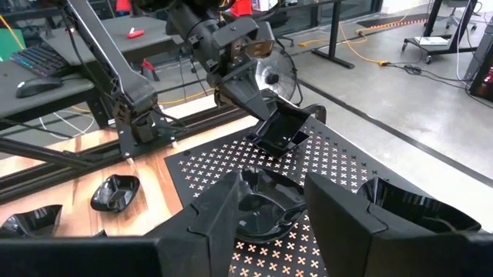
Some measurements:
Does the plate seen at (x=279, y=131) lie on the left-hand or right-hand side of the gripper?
right

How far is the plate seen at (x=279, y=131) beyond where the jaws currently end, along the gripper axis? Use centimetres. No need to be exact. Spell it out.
twenty-two centimetres

